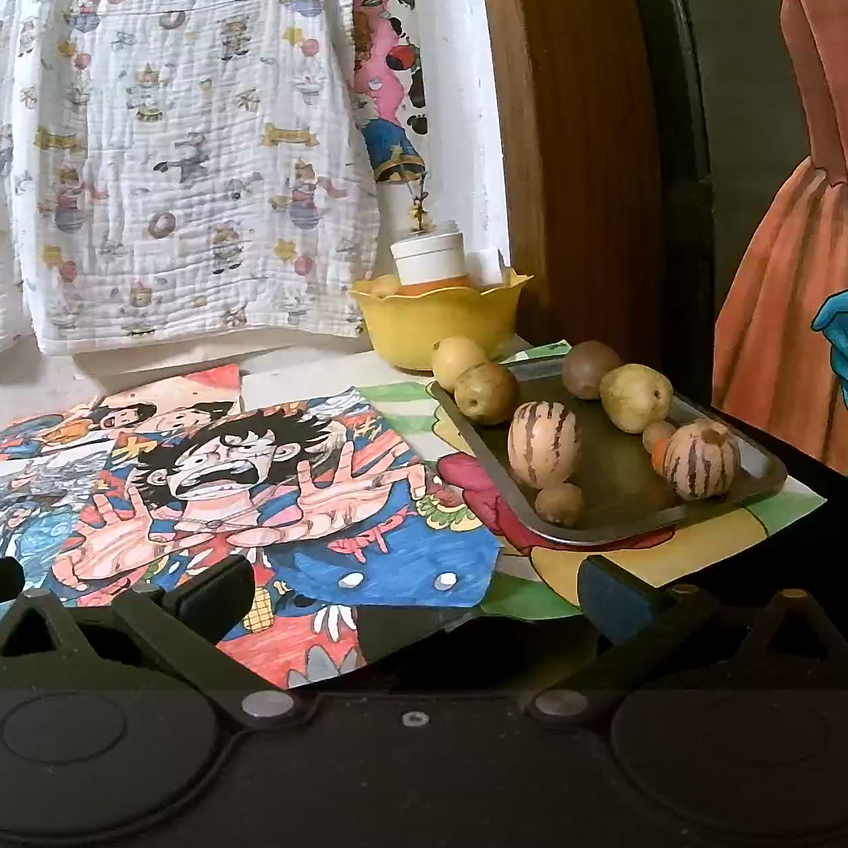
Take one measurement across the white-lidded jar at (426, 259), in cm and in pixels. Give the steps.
Actual size ≈ 7.6 cm
Edge pixels: (396, 264), (464, 253)
Size in pixels = √((464 − 396)² + (264 − 253)²) = 69 px
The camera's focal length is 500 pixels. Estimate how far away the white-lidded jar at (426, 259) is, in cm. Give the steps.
Depth = focal length × actual size ÷ size in pixels = 500 × 7.6 ÷ 69 = 55.1 cm
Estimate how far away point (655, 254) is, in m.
0.610
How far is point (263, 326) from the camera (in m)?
0.602
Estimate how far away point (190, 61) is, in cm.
44.2
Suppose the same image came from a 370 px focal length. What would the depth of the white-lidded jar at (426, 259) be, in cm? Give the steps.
Depth = focal length × actual size ÷ size in pixels = 370 × 7.6 ÷ 69 = 40.8 cm
